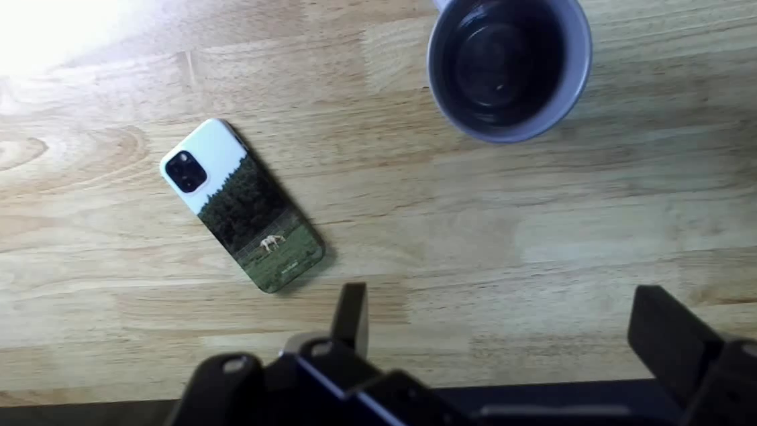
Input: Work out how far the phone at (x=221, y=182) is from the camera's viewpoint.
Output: 41.6 centimetres
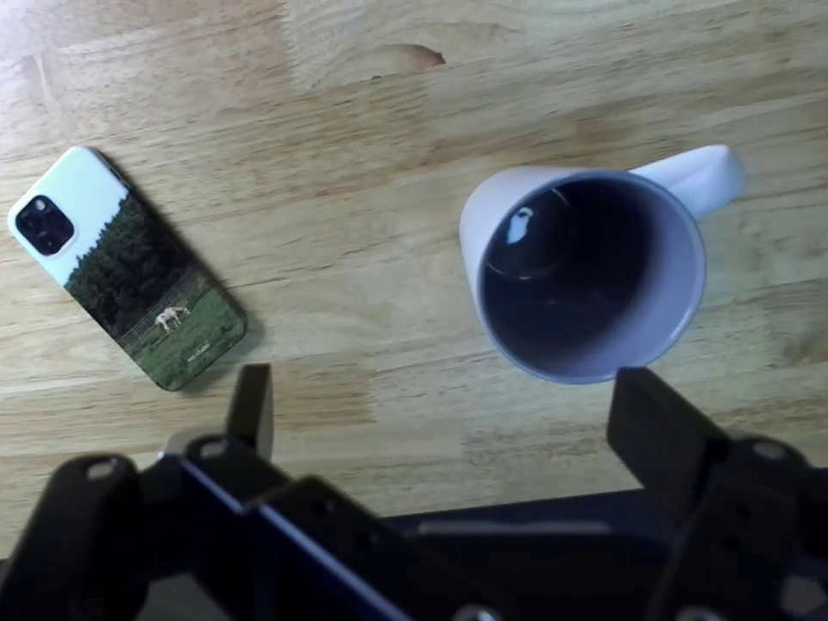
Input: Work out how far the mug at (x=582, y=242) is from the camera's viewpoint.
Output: 34.7 centimetres
